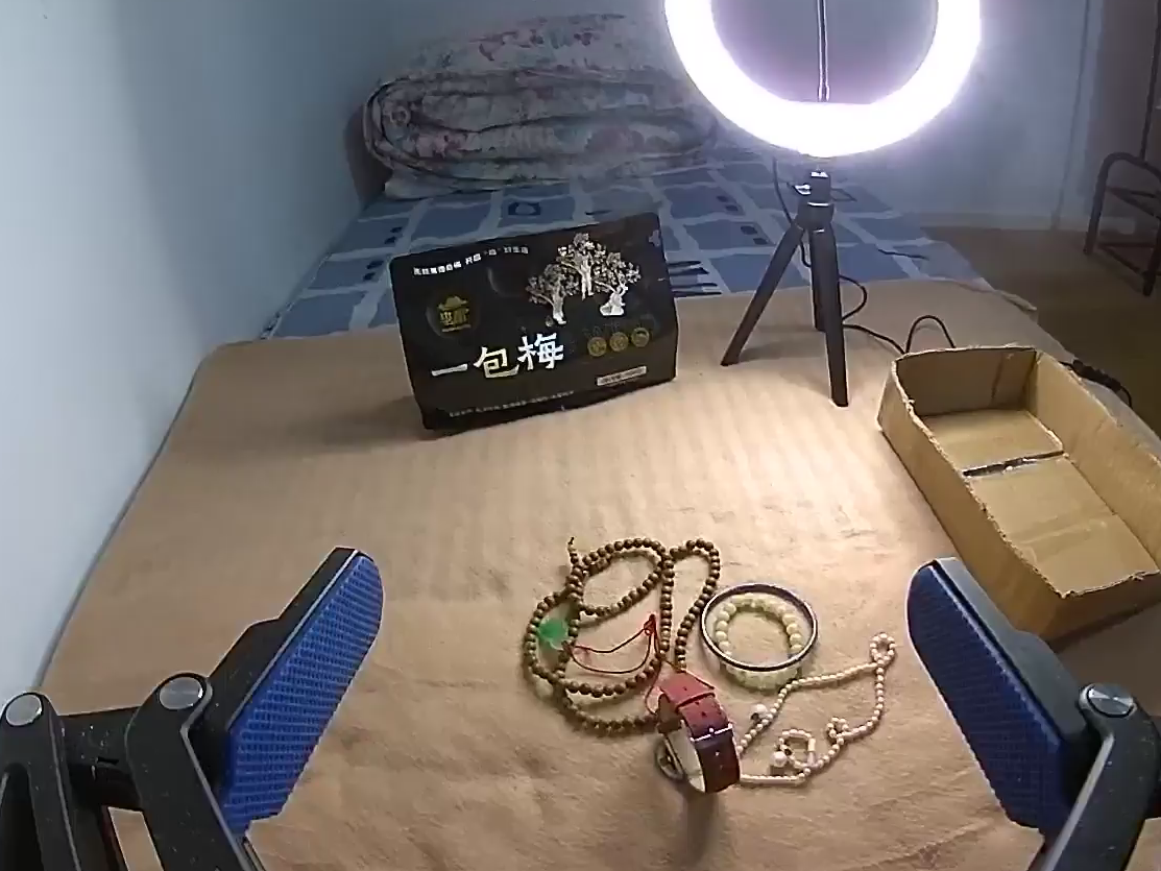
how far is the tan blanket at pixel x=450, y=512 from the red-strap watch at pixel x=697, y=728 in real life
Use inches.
roughly 10.4 inches
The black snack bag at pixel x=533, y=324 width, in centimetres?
roughly 15.2 centimetres
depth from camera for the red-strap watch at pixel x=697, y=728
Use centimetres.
roughly 25.9 centimetres
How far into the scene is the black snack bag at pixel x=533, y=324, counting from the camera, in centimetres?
roughly 53.7 centimetres
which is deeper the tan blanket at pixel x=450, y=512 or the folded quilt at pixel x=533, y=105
the folded quilt
